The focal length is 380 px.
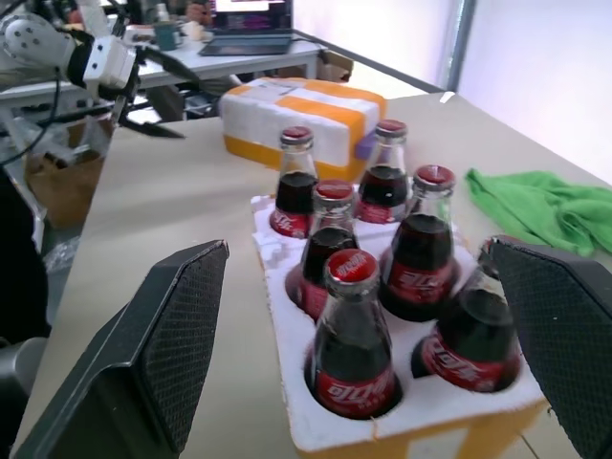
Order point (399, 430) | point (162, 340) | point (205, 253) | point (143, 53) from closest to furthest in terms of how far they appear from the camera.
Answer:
point (162, 340), point (205, 253), point (399, 430), point (143, 53)

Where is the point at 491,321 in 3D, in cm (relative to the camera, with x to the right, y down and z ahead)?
(10.5, 5.2, 20.8)

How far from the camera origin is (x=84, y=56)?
0.43 metres

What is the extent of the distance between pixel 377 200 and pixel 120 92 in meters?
0.34

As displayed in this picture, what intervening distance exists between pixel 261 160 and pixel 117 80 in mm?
272

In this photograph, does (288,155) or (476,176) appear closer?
(288,155)

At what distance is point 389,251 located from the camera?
0.30 m

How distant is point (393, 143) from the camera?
0.34m

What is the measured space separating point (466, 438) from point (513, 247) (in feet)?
0.60

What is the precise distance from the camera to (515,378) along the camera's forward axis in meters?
0.22

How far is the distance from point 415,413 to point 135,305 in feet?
0.63

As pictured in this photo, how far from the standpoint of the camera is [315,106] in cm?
60.3

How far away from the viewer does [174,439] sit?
0.214 ft

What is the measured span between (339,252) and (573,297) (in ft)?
0.42

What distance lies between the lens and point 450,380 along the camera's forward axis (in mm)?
227

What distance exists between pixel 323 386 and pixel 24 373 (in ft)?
1.45

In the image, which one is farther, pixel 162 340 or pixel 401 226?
pixel 401 226

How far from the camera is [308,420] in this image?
0.21 meters

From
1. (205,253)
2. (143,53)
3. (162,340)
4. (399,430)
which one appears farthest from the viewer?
(143,53)

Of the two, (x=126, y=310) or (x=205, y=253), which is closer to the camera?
(x=126, y=310)

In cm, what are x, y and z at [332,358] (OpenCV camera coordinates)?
(1.6, 7.0, 20.3)

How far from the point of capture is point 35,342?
0.51 meters

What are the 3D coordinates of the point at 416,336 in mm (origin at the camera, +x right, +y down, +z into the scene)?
(82, 78, 269)
